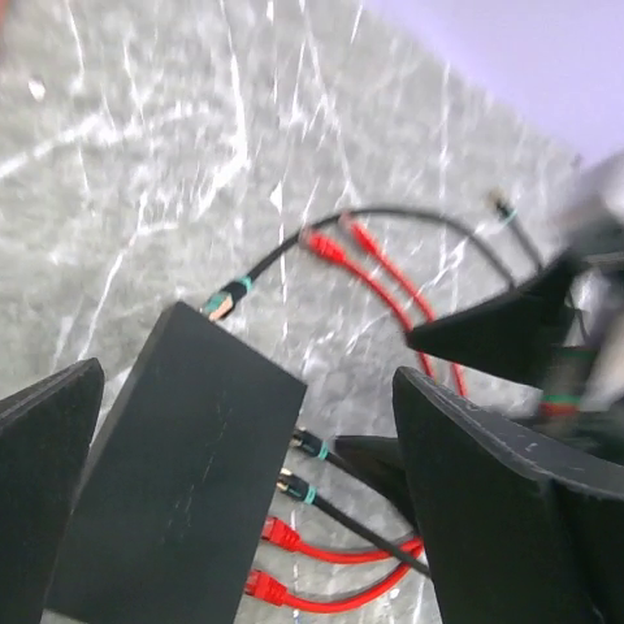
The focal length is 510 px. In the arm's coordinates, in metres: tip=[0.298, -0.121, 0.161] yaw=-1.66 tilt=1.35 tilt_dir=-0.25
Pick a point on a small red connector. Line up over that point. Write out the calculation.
Small red connector: pixel (260, 585)
Where the gripper would land: (104, 435)
Error right in the picture: about 0.099 m
Error up in the picture: about -0.067 m
Picture right, in the arm's axes = (cos(yaw), sin(yaw)) = (cos(-1.66), sin(-1.66)) = (-0.089, -0.996)
Picture up, in the arm's axes = (-sin(yaw), cos(yaw)) = (0.996, -0.089)
Move = error right * picture right + error up * picture up = 0.099 * (-0.089, -0.996) + (-0.067) * (0.996, -0.089) = (-0.076, -0.093) m
Target = tip + move = (0.298, -0.121) + (-0.076, -0.093) = (0.222, -0.214) m
Length of the move = sqrt((-0.076)^2 + (-0.093)^2) = 0.120 m
Lined up before moving (within 0.02 m)? 0.120 >= 0.02, so no
